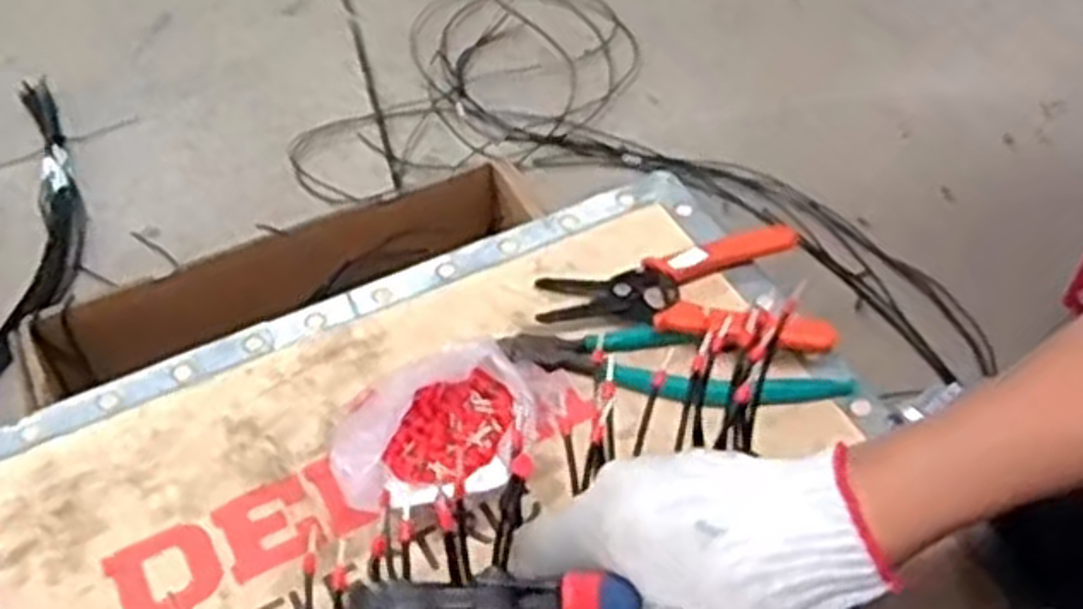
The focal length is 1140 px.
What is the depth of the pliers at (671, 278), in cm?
60.6
